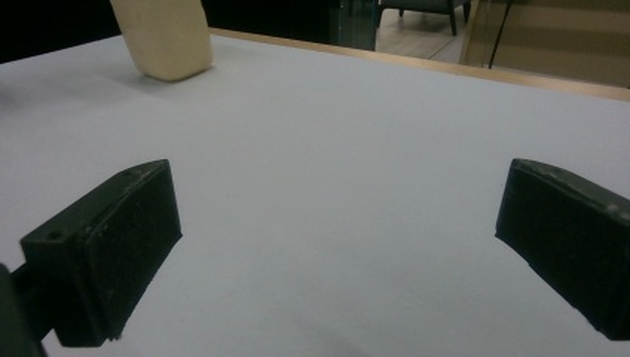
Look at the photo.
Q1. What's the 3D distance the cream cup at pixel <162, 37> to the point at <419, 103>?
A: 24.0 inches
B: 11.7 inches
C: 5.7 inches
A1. B

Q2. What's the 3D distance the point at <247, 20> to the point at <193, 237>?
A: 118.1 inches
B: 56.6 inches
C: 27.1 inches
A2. B

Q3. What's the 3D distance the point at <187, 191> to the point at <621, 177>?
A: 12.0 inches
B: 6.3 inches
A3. A

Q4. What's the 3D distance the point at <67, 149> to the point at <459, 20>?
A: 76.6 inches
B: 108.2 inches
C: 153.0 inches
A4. C

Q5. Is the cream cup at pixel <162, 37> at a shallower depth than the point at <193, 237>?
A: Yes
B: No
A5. B

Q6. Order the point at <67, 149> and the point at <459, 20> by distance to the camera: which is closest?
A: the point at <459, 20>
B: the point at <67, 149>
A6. B

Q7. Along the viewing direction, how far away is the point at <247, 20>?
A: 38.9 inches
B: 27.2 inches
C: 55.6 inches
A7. C

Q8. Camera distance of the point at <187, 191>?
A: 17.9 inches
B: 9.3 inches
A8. B

